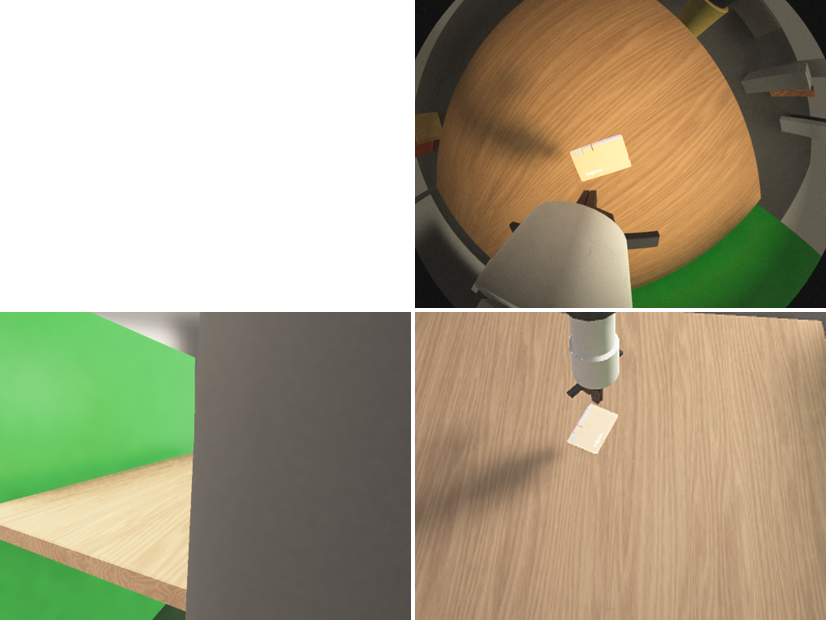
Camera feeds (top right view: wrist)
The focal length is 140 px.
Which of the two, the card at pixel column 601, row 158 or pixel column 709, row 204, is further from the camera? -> pixel column 709, row 204
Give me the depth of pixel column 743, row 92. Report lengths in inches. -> approx. 35.7 in
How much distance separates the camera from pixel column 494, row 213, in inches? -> approx. 9.3 in
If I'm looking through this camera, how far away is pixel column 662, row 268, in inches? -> approx. 12.0 in
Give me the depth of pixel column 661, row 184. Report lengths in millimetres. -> approx. 235 mm
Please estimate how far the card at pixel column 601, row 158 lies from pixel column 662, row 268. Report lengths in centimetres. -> approx. 37.8 cm
